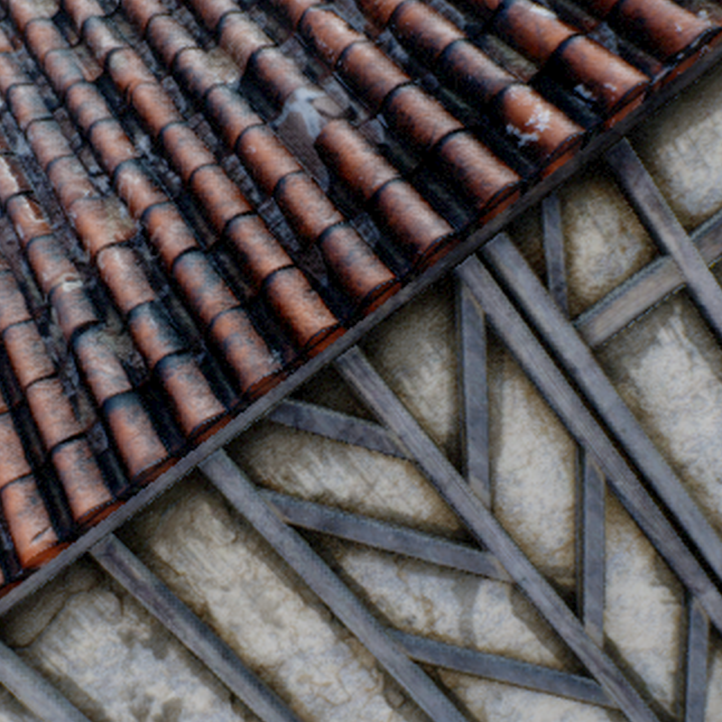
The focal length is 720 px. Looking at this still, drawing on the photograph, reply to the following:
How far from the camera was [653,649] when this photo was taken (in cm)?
253

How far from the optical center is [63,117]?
91.8 inches

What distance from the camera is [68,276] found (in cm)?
208

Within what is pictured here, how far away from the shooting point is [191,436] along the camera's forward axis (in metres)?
1.79

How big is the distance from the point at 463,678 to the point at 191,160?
1830mm

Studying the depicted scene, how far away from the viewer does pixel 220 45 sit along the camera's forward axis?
221 centimetres

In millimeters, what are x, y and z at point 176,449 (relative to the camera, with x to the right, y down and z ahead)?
(-485, 226, 1833)

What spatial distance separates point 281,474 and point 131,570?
1.69 feet

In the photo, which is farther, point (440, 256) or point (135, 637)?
point (135, 637)

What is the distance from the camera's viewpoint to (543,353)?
2.08m

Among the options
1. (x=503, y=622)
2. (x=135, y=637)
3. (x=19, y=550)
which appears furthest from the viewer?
(x=503, y=622)

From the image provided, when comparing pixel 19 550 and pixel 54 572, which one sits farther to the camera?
pixel 54 572

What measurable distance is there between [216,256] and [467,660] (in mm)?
1471

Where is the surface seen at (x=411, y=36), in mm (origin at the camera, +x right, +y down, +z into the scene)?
(135, -910, 1976)

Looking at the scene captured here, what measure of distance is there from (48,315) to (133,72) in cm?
85

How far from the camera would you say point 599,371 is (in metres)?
2.13

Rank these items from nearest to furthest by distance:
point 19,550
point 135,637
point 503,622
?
point 19,550, point 135,637, point 503,622

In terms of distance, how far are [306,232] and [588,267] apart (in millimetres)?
791

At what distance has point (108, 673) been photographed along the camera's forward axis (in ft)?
7.16

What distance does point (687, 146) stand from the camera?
201cm

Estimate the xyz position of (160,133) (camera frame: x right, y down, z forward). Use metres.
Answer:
(-0.63, -0.71, 2.12)

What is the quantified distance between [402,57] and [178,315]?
97cm
